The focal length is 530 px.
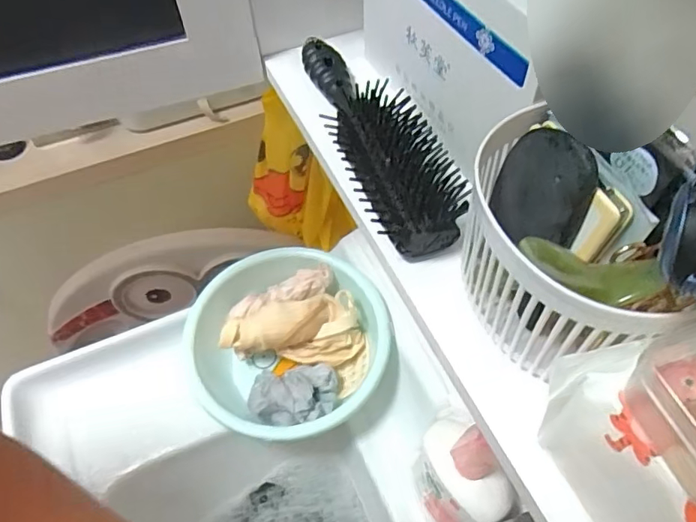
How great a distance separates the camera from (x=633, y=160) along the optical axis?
8.46 inches

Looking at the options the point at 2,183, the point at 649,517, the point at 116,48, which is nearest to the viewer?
the point at 649,517

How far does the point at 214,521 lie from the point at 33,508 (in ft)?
0.93

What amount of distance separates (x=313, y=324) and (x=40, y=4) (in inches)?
15.45

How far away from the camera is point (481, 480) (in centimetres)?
45.8

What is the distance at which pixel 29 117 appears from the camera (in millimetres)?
390

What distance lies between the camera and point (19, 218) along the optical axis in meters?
0.82

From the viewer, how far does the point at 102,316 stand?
774 millimetres

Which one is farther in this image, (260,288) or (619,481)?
(260,288)

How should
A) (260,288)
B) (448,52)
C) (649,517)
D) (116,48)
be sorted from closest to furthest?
(649,517)
(448,52)
(116,48)
(260,288)

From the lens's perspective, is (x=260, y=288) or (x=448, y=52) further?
(x=260, y=288)

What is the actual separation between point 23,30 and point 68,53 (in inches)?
1.40

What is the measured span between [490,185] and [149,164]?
0.70 meters

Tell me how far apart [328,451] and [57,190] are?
576 millimetres

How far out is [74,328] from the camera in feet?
2.58

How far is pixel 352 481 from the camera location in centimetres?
64.2

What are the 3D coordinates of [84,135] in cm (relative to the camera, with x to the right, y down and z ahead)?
(-41.5, -19.8, 83.1)

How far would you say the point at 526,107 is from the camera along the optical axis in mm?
258

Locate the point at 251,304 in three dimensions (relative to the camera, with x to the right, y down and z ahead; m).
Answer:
(-0.115, 0.052, 0.631)

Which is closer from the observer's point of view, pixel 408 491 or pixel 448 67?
pixel 448 67

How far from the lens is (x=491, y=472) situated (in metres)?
0.46

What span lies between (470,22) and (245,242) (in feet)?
1.67

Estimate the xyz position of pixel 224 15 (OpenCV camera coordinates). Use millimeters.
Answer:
(-92, -183, 393)
